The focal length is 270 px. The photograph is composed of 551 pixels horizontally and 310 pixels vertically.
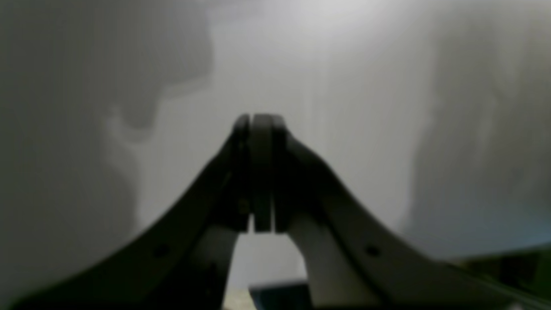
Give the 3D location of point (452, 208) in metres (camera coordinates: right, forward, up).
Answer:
(0.225, 0.351, -0.068)

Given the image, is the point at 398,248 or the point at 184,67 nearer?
the point at 398,248

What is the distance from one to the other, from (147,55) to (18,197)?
0.10 meters

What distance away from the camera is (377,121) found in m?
0.27

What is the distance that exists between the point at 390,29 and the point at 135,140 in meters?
0.25

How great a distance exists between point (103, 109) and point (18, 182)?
5.6 cm

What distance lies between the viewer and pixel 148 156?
0.17m

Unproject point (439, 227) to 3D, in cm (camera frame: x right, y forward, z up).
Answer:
(20.1, 34.0, -8.9)

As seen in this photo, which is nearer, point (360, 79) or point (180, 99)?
point (180, 99)

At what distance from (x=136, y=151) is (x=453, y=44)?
0.35 meters

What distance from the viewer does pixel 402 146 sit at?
29.1 cm

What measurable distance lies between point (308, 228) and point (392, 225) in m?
0.25

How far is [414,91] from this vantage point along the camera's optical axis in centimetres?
29.2

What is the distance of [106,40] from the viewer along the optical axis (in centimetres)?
15.0

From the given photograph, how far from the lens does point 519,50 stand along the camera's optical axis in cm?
40.3

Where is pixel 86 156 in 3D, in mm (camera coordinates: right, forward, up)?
(-106, 151, -1)

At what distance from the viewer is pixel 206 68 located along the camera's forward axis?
0.590 ft

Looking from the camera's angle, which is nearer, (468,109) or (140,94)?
(140,94)

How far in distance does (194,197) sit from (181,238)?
0.01m

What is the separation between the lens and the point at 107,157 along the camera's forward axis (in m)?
0.16

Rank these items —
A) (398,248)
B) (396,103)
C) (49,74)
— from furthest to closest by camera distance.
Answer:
1. (396,103)
2. (49,74)
3. (398,248)

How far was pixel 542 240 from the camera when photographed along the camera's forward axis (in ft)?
1.66

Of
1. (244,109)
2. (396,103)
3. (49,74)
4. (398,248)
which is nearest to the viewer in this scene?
(398,248)
